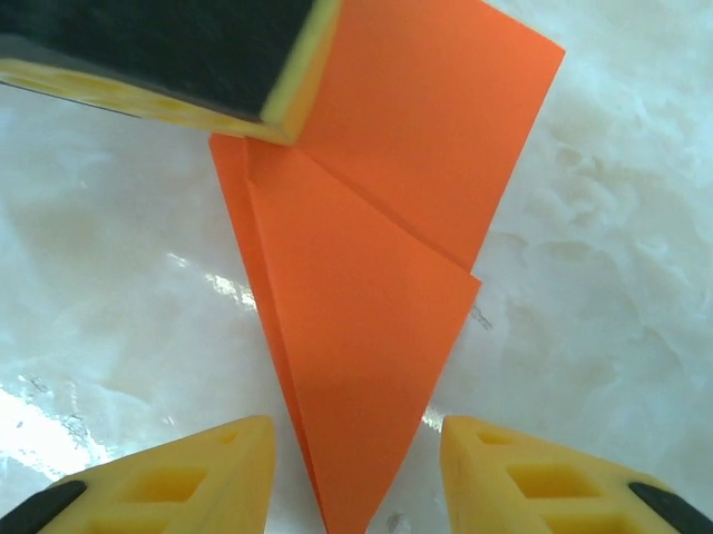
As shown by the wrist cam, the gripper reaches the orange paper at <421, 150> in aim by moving up.
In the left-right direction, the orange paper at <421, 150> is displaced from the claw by 20 mm right.
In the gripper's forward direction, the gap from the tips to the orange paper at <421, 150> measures 74 mm.
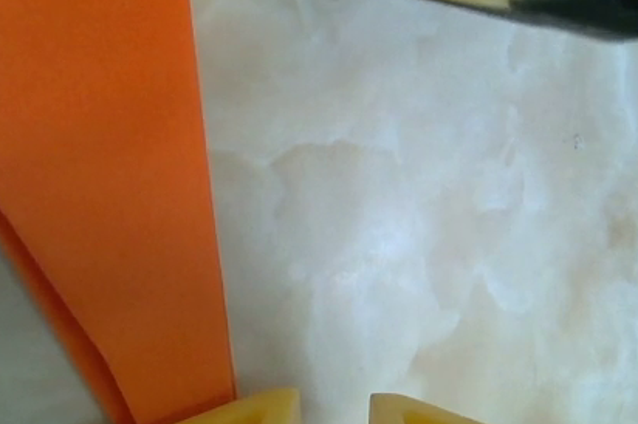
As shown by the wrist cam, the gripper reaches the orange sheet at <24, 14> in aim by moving up.
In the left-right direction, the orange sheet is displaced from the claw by 37 mm left.
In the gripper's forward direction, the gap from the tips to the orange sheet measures 5 mm.
